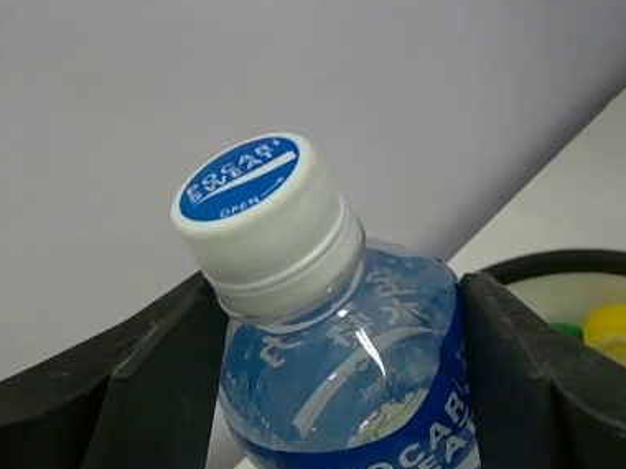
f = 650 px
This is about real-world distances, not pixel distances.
Query: How far is the spot at (5, 160) to the spot at (238, 120)?
Result: The distance is about 145 mm.
Query: Distance of the spot at (5, 239) from the lens?
Result: Depth: 404 mm.
Query: As seen in the photo, which lies farther from the camera: the spot at (478, 325) or the spot at (430, 33)?
Result: I think the spot at (430, 33).
Query: What's the distance from my viewpoint to the spot at (238, 120)?
Result: I'd estimate 448 mm.
Query: Camera distance of the spot at (60, 190)?
Result: 406 mm from the camera.
Query: If I'm looking through this camera, how far away is the spot at (14, 224)?
Result: Roughly 401 mm from the viewpoint.
